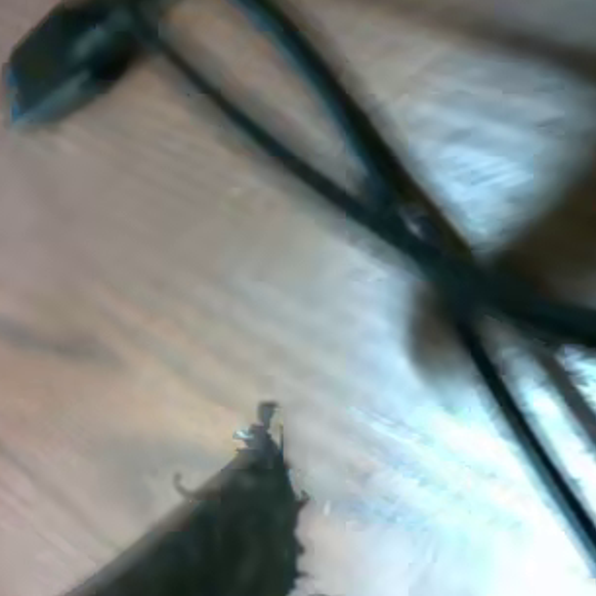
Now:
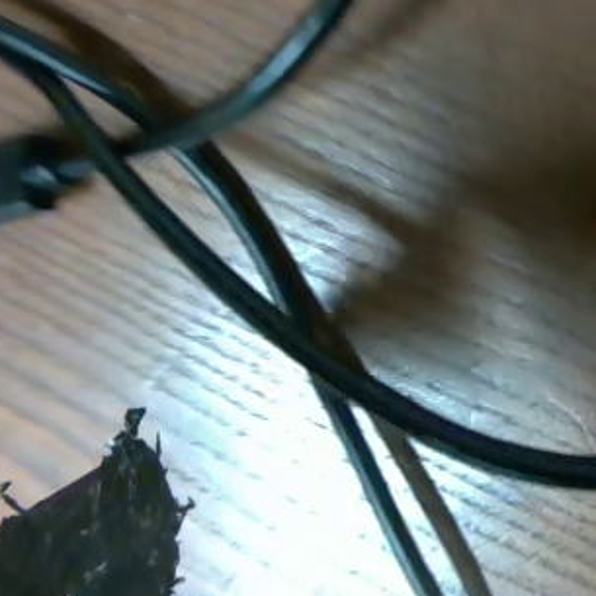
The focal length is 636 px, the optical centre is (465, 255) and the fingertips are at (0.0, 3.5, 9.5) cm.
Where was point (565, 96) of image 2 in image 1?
out of view
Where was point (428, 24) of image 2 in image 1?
out of view
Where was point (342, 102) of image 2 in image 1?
out of view
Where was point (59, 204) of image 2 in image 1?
[131, 71]
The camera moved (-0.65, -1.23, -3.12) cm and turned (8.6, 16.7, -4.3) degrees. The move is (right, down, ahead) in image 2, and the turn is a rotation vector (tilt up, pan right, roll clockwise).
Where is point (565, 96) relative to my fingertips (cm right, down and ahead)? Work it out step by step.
In image 1: out of view, so can't triangulate
Depth: about 11.1 cm
Right of the camera = (x - centre x) * depth / focal length = (565 - 465) * 11.1 / 636 = 1.7 cm
Down from the camera = (y - centre y) * depth / focal length = (96 - 255) * 11.1 / 636 = -2.8 cm
From the fingertips = (right, down, depth) - fingertips = (1.7, -2.8, 11.1) - (0.0, 3.5, 9.5) = (1.7, -6.3, 1.6) cm
Between the fingers? no
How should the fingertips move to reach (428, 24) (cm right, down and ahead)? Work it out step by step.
In image 1: out of view, so can't triangulate
Depth: about 11.2 cm
Right of the camera = (x - centre x) * depth / focal length = (428 - 465) * 11.2 / 636 = -0.7 cm
Down from the camera = (y - centre y) * depth / focal length = (24 - 255) * 11.2 / 636 = -4.1 cm
From the fingertips = (right, down, depth) - fingertips = (-0.7, -4.1, 11.2) - (0.0, 3.5, 9.5) = (-0.7, -7.6, 1.7) cm
Between the fingers? no
